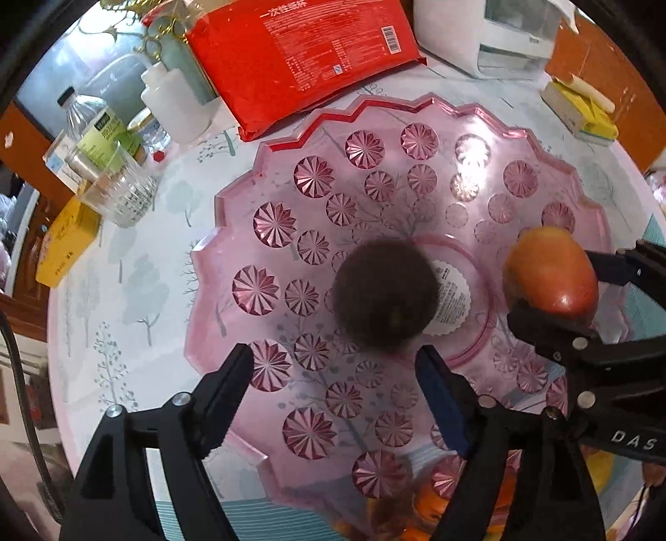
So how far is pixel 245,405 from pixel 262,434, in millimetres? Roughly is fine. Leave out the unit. 16
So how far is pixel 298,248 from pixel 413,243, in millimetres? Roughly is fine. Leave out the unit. 84
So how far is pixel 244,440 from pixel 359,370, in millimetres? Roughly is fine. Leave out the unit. 82
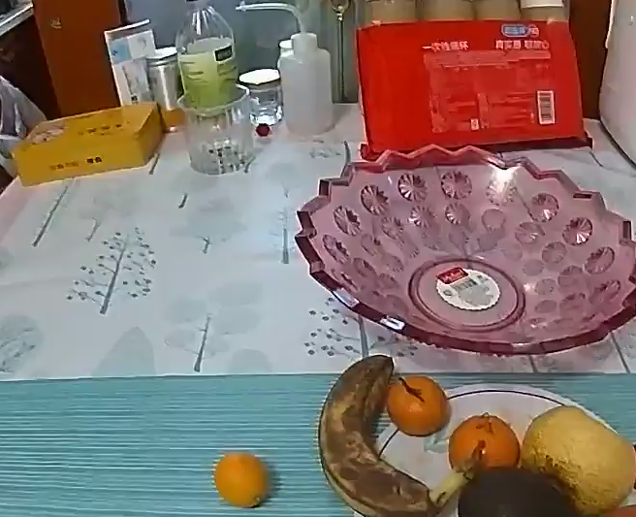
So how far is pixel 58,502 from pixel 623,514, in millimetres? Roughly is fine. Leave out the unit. 356
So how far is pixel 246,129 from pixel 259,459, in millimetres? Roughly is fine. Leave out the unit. 433
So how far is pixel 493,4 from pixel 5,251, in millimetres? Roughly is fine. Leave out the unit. 619
